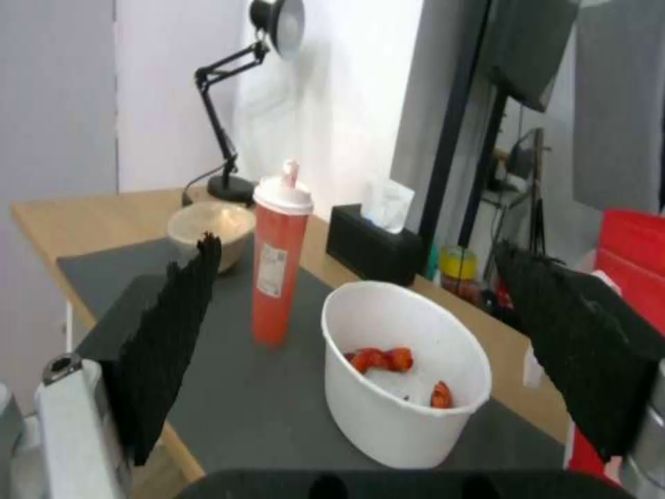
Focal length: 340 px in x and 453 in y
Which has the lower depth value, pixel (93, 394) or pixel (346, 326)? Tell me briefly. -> It looks like pixel (93, 394) is nearer.
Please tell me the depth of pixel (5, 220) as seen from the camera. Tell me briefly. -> I'd say 103.7cm.
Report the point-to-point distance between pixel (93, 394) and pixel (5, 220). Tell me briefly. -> Around 138.2cm, point to point.
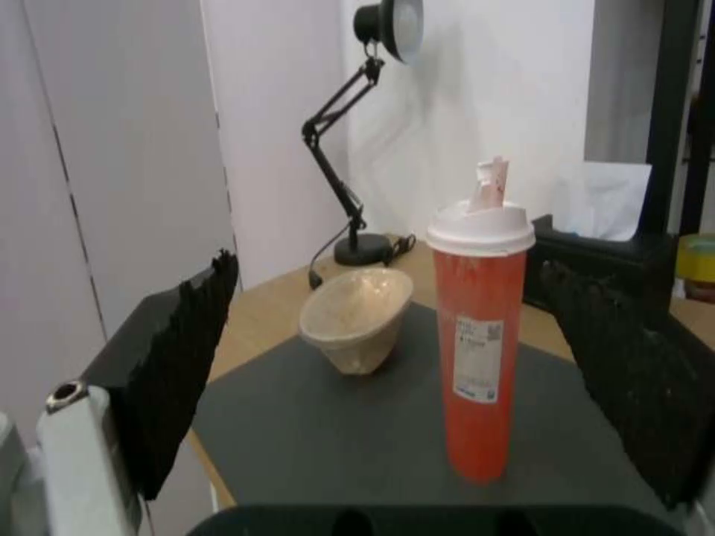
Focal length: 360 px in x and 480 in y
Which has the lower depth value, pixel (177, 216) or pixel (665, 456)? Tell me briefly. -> It looks like pixel (665, 456) is nearer.
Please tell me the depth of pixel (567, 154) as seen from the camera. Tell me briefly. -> I'd say 69.1cm.
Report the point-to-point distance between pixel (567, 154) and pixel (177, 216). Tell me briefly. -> Around 102.0cm, point to point.
